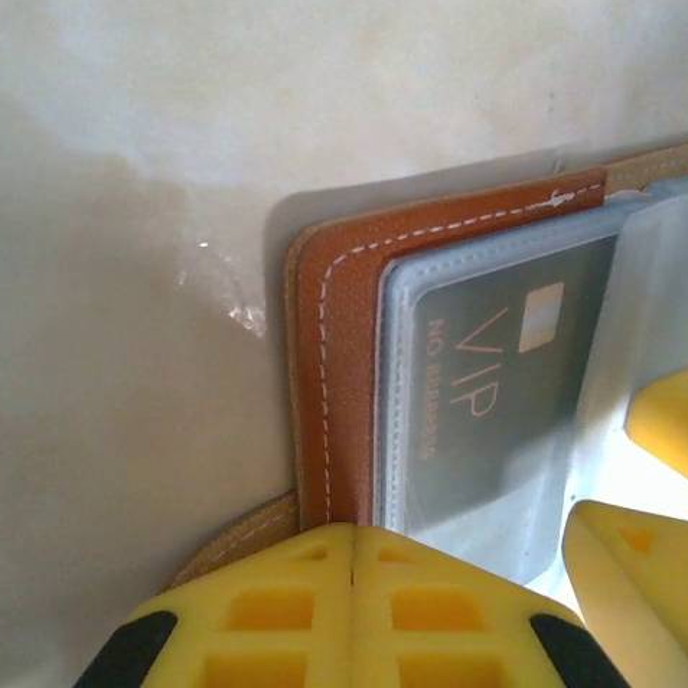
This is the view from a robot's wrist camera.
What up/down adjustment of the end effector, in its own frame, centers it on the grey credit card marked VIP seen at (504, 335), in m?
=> 0.034 up
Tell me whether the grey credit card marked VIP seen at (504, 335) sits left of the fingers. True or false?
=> false
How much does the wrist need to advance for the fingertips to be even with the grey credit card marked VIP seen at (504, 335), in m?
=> 0.013
